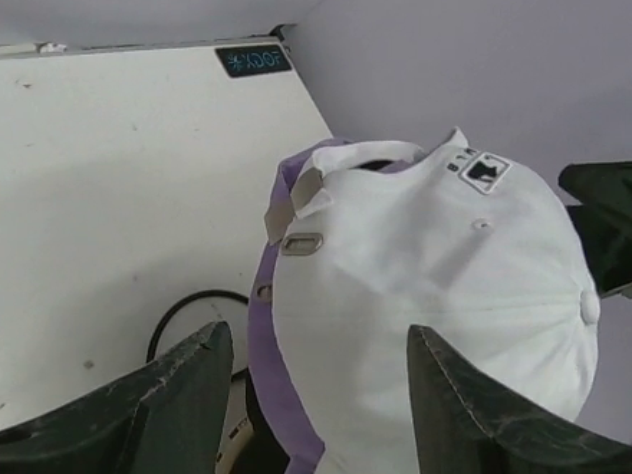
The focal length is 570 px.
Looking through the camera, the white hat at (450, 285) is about 22.9 cm away.
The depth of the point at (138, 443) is 8.1 cm.
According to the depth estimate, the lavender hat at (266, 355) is 25.9 cm from the camera.
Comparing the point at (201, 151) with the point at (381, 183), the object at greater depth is the point at (201, 151).
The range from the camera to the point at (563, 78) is 56.4 cm.
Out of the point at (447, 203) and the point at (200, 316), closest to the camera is the point at (447, 203).
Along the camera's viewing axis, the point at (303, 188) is 26.5 cm out.
